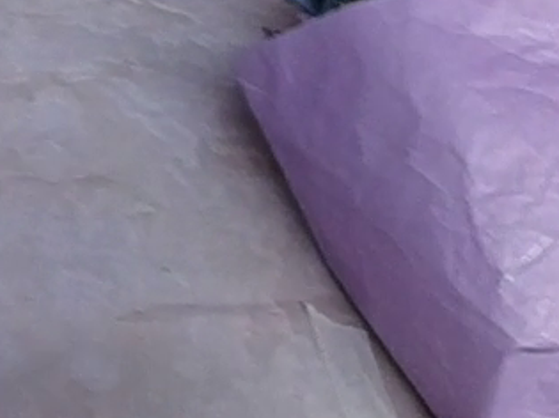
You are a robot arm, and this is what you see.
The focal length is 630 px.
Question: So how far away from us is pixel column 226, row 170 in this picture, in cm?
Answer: 29.0 centimetres

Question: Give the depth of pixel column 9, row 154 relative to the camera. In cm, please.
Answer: 24.1 centimetres

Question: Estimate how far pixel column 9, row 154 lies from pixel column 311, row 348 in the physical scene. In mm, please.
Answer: 147 millimetres

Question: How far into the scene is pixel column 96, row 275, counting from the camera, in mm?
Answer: 227 millimetres

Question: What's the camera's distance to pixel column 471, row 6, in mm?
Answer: 217 millimetres

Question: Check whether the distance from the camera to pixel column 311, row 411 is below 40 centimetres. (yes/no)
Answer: Yes

